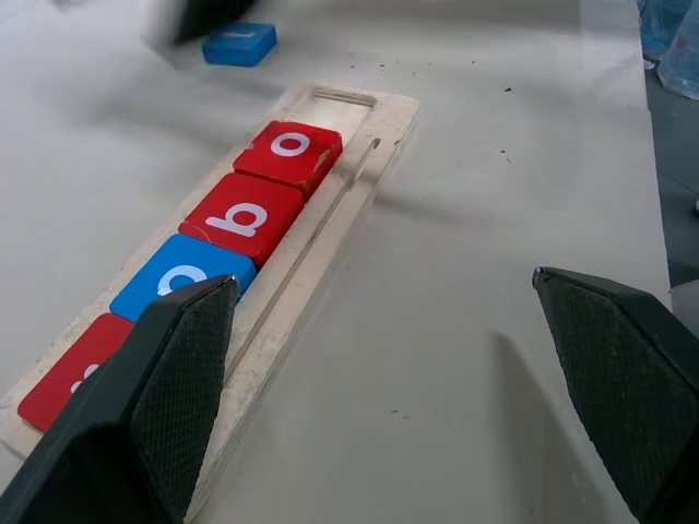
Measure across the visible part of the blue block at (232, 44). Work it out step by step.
Actual span ≈ 3.7 cm
Endpoints: (203, 44), (276, 44)
Span in pixels = 276 − 203 = 73 px
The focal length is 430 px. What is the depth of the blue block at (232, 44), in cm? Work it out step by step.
Distance from the camera = focal length × actual span / span in pixels = 430 × 3.7 / 73 = 21.8 cm
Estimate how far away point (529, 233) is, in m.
0.14
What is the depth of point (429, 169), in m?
0.16
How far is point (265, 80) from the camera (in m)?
0.21
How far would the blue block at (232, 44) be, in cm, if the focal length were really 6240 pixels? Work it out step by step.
Distance from the camera = focal length × actual span / span in pixels = 6240 × 3.7 / 73 = 316.3 cm
